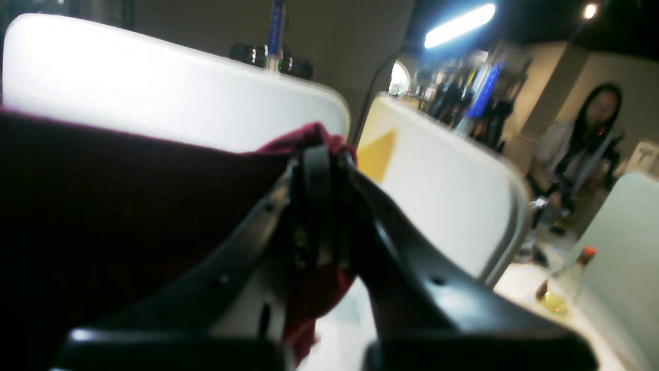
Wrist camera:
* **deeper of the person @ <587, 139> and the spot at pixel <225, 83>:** the person @ <587, 139>
